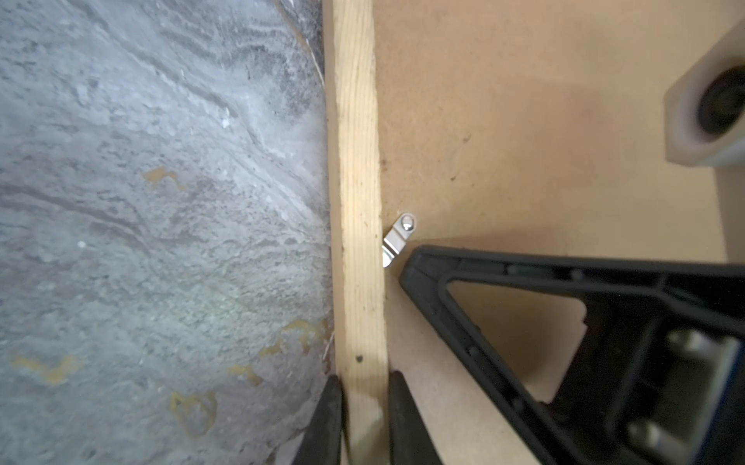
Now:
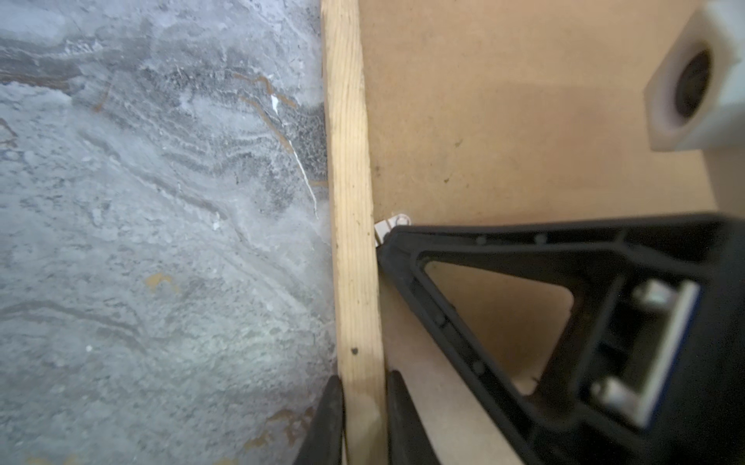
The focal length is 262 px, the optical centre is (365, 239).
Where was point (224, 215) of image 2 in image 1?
[234, 112]
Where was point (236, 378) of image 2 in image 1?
[250, 286]
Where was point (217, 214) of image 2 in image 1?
[226, 110]
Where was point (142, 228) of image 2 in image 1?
[139, 115]
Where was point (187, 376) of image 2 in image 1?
[197, 281]
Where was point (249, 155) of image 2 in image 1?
[262, 48]
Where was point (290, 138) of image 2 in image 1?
[307, 37]
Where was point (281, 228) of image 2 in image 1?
[297, 134]
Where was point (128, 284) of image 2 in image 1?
[125, 177]
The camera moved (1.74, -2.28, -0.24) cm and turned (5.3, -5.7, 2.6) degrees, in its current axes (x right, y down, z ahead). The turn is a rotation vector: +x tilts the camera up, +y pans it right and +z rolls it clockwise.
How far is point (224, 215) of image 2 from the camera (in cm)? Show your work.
In image 1: (234, 112)
Lens distortion: small, but non-square pixels can throw off triangulation
Depth ≈ 10.5 cm
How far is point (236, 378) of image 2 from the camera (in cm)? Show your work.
In image 1: (250, 286)
Lens distortion: small, but non-square pixels can throw off triangulation
Depth ≈ 9.9 cm
